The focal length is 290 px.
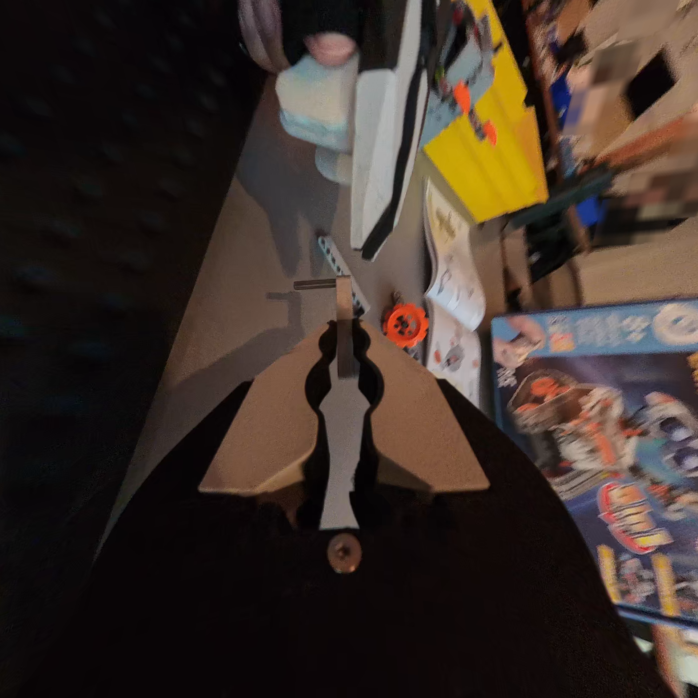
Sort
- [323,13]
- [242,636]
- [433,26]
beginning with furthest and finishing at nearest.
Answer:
1. [433,26]
2. [323,13]
3. [242,636]

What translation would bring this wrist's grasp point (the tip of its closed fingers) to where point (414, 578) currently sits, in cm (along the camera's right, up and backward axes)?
(1.2, -5.0, 10.6)

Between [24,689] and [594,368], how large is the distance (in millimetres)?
459

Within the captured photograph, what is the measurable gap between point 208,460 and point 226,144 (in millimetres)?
180

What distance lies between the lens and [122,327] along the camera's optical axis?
0.391 feet

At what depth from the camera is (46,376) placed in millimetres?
101

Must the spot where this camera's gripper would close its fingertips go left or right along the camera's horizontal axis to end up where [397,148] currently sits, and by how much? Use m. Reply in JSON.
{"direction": "right", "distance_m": 0.023}

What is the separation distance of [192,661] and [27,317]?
0.395 ft

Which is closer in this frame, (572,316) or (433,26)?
(433,26)

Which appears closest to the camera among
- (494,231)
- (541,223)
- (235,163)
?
(235,163)

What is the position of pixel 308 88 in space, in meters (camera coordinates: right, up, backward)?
(-0.018, 0.114, -0.128)

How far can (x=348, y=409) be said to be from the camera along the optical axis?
0.225m

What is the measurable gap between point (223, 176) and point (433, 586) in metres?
0.199

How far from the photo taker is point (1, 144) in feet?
0.341

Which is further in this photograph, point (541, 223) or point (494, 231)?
point (541, 223)

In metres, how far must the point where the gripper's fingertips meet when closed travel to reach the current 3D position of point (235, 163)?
0.120

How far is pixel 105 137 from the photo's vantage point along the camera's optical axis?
0.416 feet

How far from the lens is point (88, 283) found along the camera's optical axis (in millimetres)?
114

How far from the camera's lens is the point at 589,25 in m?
4.418

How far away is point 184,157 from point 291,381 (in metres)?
0.139

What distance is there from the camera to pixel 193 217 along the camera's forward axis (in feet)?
0.489

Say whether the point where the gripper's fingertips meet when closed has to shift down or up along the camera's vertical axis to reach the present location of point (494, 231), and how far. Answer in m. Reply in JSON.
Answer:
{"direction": "up", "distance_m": 0.221}

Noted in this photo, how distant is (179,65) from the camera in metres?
0.157

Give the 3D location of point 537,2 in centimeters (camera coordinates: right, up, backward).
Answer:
(133.7, 246.3, -208.1)

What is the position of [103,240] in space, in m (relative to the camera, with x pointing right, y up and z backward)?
(-0.100, 0.044, -0.119)

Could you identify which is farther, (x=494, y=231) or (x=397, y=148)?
(x=494, y=231)

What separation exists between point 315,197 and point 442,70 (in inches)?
6.28
